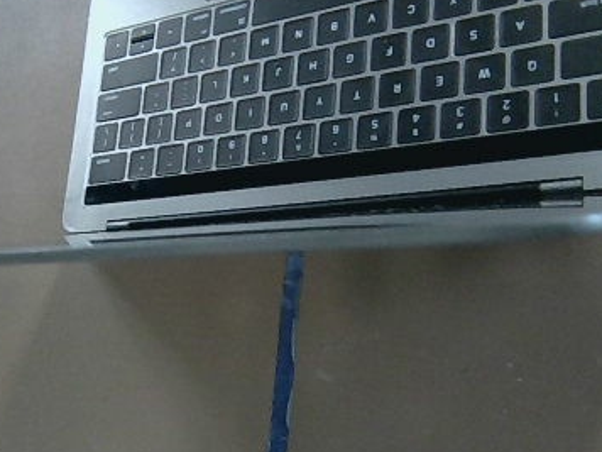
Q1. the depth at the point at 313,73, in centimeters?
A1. It's about 38.0 centimeters away.

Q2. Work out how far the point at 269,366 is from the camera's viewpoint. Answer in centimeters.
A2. Somewhere near 35.9 centimeters.

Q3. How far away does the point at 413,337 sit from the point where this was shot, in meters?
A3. Close to 0.332 meters.

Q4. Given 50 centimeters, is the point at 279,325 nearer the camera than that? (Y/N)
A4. Y.

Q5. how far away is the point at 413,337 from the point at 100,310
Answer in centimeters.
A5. I'd say 17.7 centimeters.

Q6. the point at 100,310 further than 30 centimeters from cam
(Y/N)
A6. Y.

